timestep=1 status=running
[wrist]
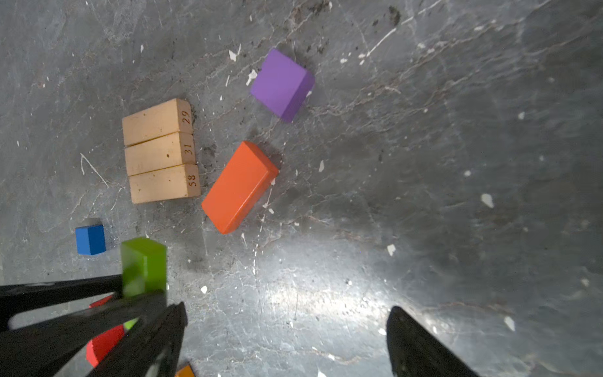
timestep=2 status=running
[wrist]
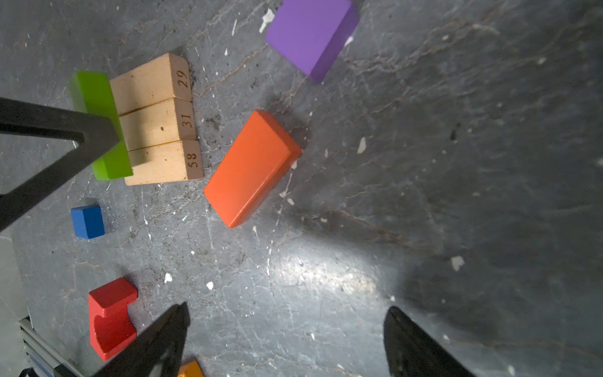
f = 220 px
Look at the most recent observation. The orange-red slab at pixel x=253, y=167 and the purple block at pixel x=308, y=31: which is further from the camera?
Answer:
the orange-red slab
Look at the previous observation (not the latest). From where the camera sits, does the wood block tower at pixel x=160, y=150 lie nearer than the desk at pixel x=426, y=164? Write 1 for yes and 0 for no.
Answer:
0
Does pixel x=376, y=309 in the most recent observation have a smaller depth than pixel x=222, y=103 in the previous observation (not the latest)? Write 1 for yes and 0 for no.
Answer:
1
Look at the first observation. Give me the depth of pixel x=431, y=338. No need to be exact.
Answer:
7 centimeters
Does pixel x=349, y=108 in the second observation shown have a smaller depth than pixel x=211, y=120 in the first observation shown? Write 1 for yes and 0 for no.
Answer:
1
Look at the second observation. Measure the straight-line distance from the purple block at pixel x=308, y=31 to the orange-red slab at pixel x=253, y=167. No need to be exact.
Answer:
6 centimeters
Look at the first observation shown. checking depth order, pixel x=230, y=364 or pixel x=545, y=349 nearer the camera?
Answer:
pixel x=545, y=349
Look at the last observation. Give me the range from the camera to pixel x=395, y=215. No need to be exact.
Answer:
10 centimeters
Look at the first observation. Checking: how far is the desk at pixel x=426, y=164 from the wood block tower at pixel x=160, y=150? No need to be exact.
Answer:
19 centimeters
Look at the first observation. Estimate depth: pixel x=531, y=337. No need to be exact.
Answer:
11 centimeters
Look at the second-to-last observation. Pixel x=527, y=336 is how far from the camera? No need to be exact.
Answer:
11 centimeters
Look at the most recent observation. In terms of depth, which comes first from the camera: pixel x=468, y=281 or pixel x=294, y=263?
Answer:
pixel x=468, y=281
